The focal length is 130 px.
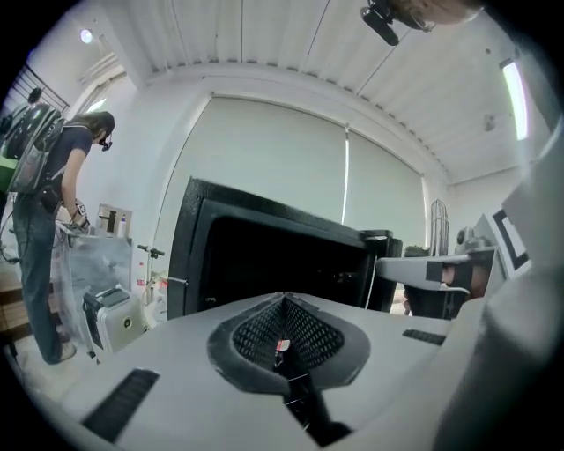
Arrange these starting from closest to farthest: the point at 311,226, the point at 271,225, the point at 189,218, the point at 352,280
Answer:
1. the point at 189,218
2. the point at 271,225
3. the point at 311,226
4. the point at 352,280

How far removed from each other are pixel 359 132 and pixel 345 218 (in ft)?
3.951

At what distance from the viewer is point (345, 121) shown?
1.293 m

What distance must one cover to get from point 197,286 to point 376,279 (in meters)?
0.331

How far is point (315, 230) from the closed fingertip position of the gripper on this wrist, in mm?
88

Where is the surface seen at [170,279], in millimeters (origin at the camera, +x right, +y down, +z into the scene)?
(-114, 56, 108)

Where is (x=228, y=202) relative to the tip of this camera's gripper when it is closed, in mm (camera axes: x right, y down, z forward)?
(-61, -77, 19)

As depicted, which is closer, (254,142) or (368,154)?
(254,142)

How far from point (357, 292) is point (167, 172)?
1554 mm

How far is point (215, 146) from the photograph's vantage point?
1.096m

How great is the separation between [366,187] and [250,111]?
5.097ft

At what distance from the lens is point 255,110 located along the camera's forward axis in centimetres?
118.7

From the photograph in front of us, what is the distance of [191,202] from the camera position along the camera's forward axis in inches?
4.58

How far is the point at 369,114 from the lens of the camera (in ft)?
3.874

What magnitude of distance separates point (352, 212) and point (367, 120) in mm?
1250

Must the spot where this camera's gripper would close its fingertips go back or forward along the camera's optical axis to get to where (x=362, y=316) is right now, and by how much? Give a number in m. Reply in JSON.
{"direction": "back", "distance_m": 0.036}

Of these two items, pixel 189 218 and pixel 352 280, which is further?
pixel 352 280

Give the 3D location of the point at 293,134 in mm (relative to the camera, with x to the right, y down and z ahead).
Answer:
(126, -964, 1232)

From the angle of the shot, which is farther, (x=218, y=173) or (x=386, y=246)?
(x=218, y=173)

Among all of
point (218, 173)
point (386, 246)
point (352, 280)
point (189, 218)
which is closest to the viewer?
point (189, 218)

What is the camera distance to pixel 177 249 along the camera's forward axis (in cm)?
11.3

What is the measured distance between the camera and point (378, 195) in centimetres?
135.5

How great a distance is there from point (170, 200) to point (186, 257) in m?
1.294

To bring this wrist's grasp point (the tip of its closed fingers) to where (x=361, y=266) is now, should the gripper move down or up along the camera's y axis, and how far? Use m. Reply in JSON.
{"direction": "down", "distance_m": 0.038}

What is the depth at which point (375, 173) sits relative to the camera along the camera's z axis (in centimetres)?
137.6

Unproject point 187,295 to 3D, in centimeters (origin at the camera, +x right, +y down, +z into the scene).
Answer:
(-9.9, 7.4, 11.4)

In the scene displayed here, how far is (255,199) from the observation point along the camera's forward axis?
5.45 inches
